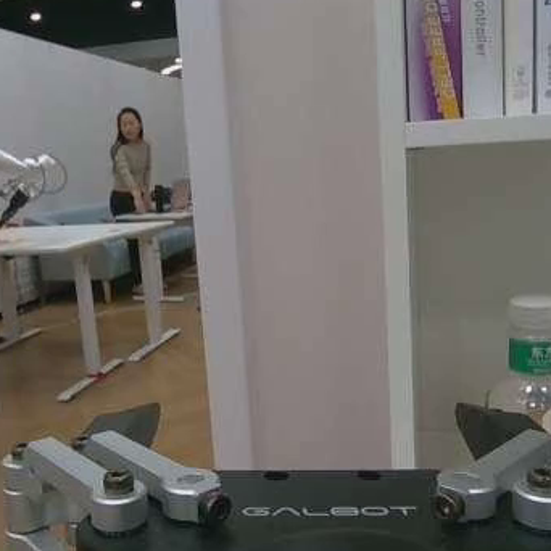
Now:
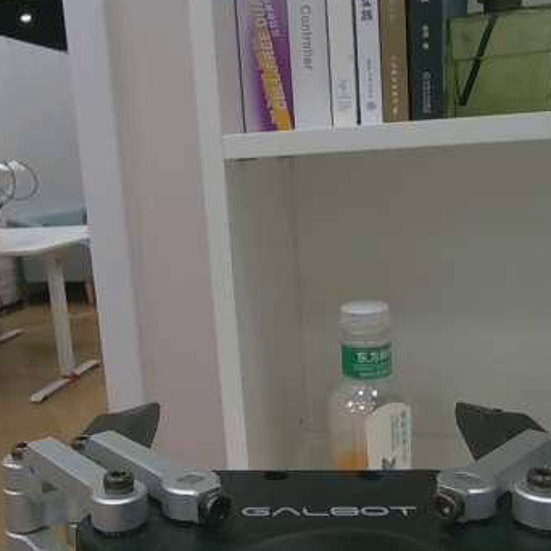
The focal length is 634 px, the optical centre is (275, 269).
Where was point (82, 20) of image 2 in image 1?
[197, 11]
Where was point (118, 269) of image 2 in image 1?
[225, 264]
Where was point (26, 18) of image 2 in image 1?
[36, 17]
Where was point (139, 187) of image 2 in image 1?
[249, 180]
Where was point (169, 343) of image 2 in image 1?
[276, 340]
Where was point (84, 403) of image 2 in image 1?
[113, 402]
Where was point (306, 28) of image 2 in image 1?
[481, 13]
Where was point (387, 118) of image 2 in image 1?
out of view
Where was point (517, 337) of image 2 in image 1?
out of view
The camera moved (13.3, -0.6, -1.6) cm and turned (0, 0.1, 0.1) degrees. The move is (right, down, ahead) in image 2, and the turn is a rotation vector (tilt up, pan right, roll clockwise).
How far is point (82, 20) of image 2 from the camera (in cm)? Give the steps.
Match in image 1: (197, 11)
Lens distortion: small
With the camera's turn undone = (197, 11) rotated by (0, -0.1, -0.1) degrees = (195, 11)
Shift in x = 195 - 82 = 113 px
Pixels from centre = 195 - 275 = -80 px
Depth = (focal length * move right - pixels from centre * move ahead) / shift = (634 * 13.3 - (-80) * (-1.6)) / 113 = (8432.2 - 128) / 113 = 8304.2 / 113 = 73.5 cm
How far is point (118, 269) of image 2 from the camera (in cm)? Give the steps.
Match in image 1: (225, 264)
Lens distortion: small
With the camera's turn undone = (225, 264) rotated by (0, -0.1, -0.1) degrees = (224, 264)
Shift in x = 224 - 118 = 106 px
Pixels from centre = 224 - 275 = -51 px
Depth = (focal length * move right - pixels from centre * move ahead) / shift = (634 * 13.3 - (-51) * (-1.6)) / 106 = (8432.2 - 81.6) / 106 = 8350.6 / 106 = 78.8 cm
